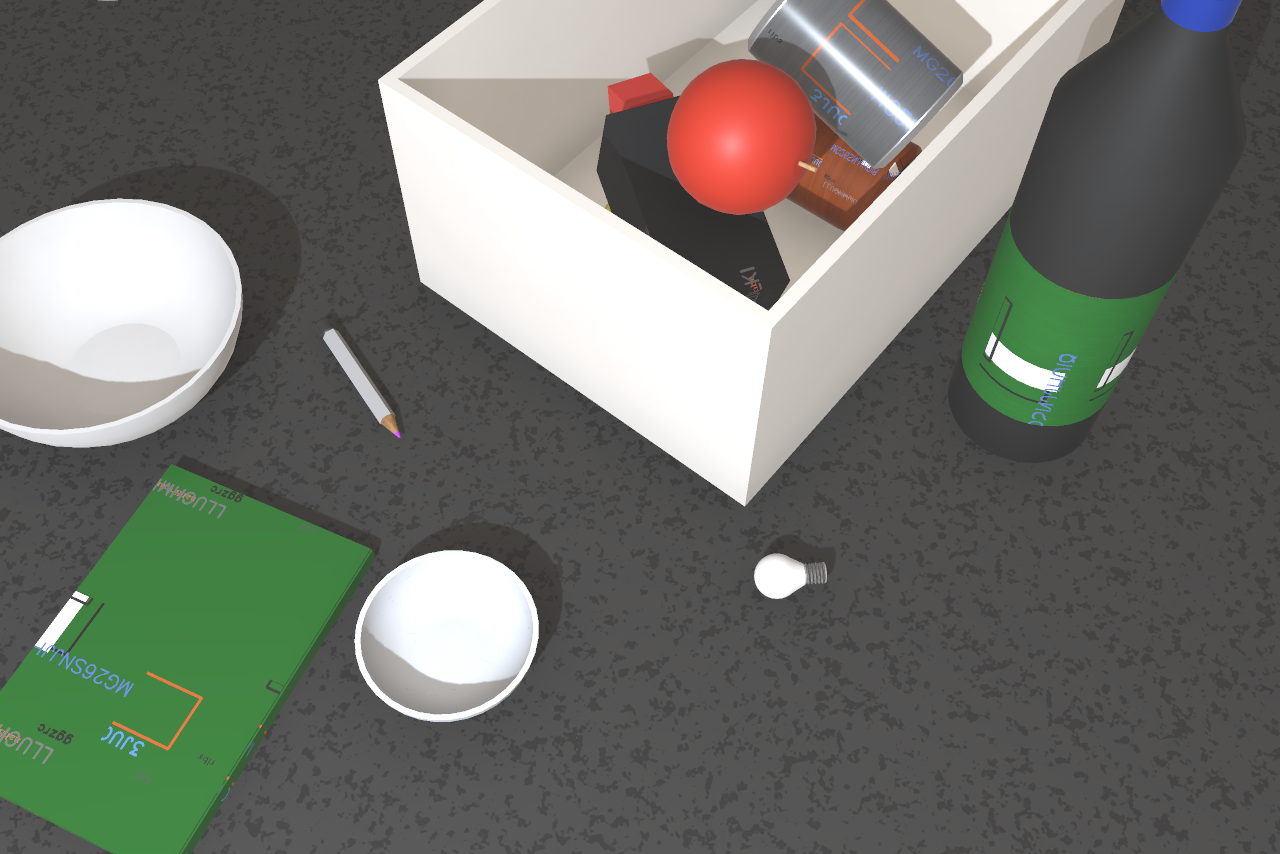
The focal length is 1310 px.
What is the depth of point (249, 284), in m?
0.84
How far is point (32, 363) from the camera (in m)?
0.79
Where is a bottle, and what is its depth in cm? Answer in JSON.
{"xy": [1099, 229], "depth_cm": 60.7}
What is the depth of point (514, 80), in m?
0.79
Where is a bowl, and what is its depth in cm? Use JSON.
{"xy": [112, 321], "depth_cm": 81.9}
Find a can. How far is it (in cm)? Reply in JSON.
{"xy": [859, 69], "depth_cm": 74.0}
